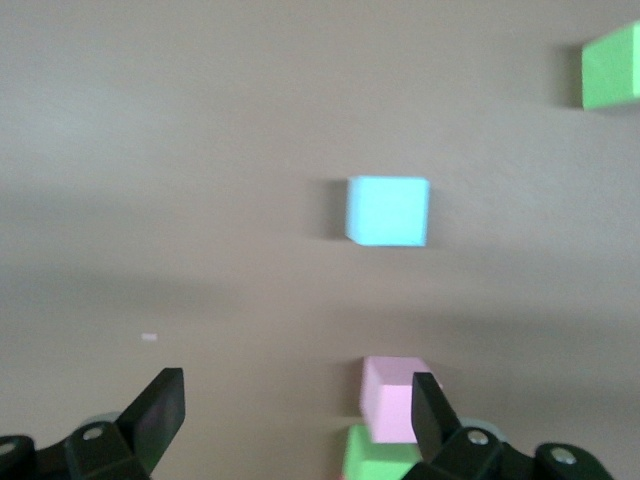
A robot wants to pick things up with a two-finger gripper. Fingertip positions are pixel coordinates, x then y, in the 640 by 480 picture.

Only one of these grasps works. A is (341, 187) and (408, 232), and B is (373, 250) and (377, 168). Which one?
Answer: B

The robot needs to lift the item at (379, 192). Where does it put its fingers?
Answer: [[375, 165], [395, 254]]

